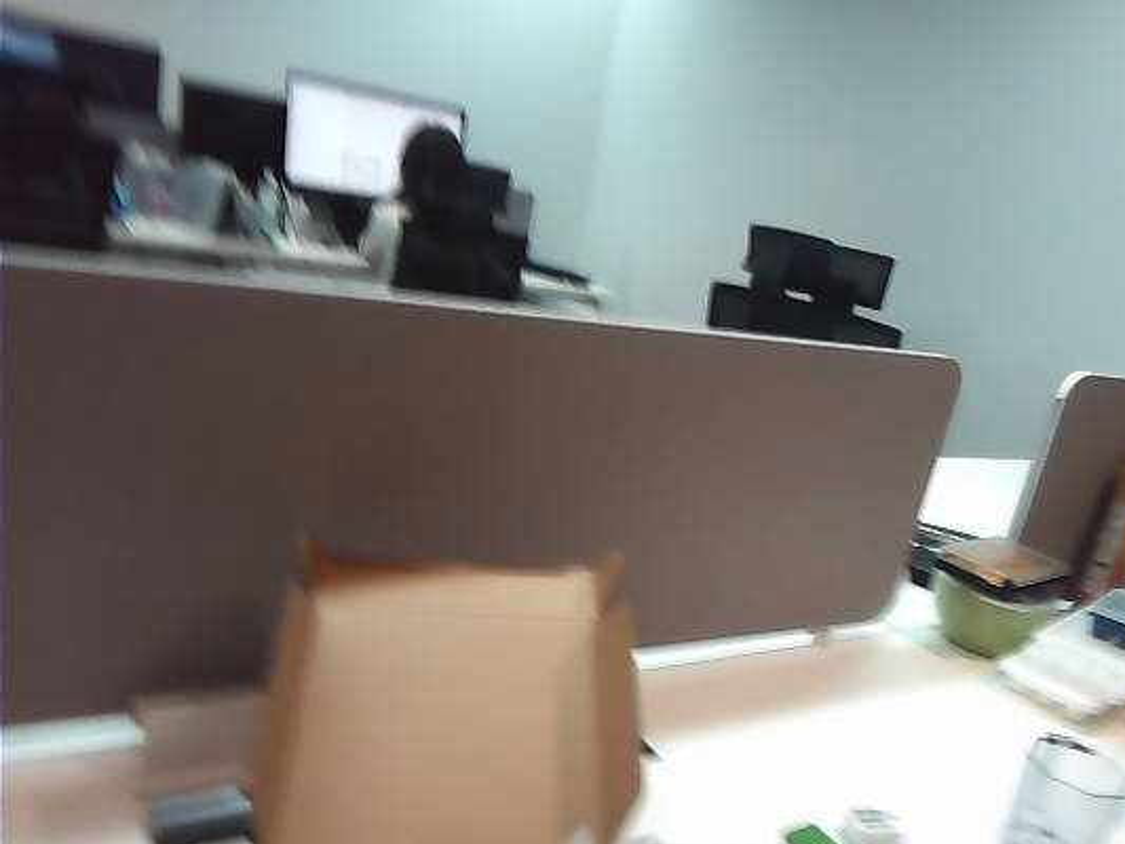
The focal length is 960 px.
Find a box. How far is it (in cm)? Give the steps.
Location: (448, 729)
Opposite edges: (254, 783), (634, 794)
Size in the image = sqrt((634 - 254)^2 + (794 - 783)^2) = 380 px
Real size ≈ 21.4 cm
Distance = focal length * real size / size in the image = 960 * 21.4 / 380 = 54.1 cm
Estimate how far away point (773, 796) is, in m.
0.800
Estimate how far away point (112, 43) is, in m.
3.879
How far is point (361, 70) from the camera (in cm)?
465.0
